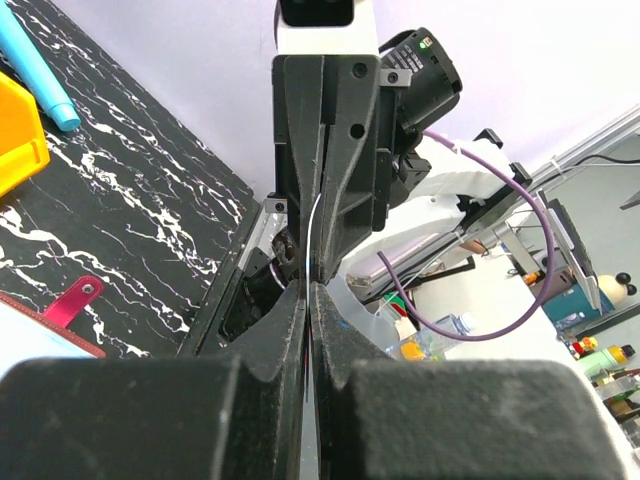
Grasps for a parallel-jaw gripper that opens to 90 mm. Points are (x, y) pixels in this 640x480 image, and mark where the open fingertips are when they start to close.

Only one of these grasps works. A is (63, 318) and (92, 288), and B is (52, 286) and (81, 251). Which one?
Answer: A

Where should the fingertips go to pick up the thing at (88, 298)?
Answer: [[47, 295], [99, 303]]

